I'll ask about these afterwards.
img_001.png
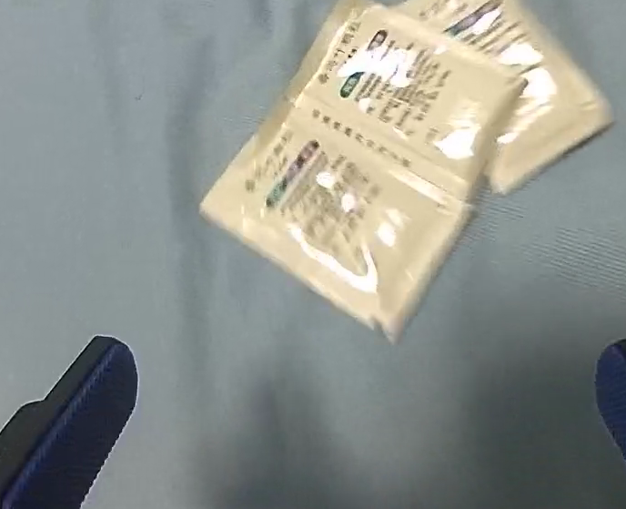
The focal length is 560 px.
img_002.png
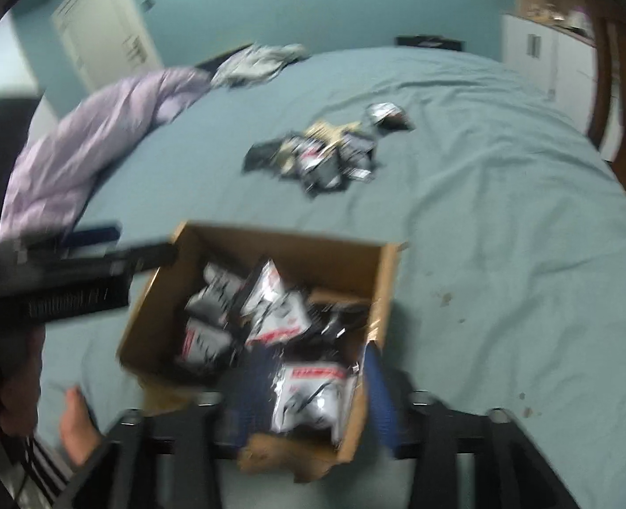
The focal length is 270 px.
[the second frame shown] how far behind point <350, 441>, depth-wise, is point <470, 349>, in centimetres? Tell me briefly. About 6.9cm further away.
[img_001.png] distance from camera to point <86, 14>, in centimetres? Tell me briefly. The depth is 22.8cm.
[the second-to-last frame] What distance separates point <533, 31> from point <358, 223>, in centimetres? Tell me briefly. Straight line: 8.9cm.
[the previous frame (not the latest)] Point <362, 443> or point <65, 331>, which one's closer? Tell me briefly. Should be point <362, 443>.
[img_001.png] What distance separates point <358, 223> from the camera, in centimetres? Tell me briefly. Estimated at 17.8cm.
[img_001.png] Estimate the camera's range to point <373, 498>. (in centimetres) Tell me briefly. I'd estimate 16.0cm.
